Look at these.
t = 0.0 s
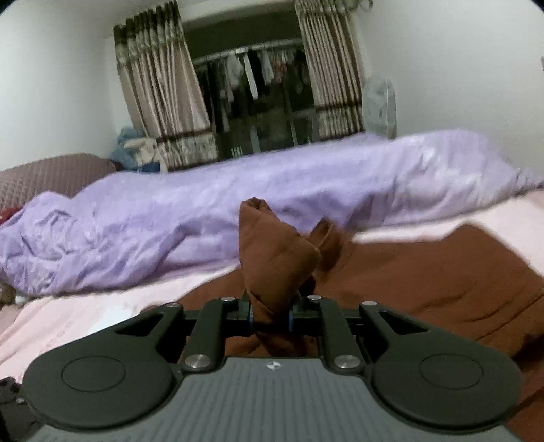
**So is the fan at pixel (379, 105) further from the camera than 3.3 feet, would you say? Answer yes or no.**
yes

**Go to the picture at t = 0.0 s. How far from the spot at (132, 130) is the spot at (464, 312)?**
roughly 9.1 feet

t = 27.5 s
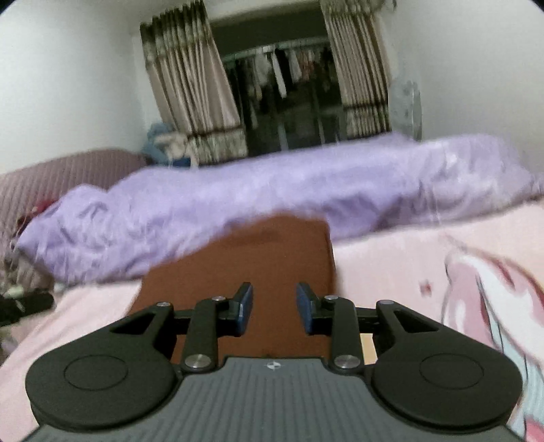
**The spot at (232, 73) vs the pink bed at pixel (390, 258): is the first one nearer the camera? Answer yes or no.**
no

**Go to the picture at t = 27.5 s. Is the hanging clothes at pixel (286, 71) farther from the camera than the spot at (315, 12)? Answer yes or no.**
yes

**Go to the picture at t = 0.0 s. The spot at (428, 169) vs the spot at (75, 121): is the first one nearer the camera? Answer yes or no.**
yes

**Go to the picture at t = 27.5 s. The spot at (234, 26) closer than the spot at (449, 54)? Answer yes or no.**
no

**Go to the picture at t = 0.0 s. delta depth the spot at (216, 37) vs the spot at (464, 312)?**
roughly 6.7 feet

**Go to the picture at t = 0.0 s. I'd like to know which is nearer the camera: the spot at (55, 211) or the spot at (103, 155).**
the spot at (55, 211)

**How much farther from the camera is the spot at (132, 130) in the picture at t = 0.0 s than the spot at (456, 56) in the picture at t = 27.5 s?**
3.6 feet

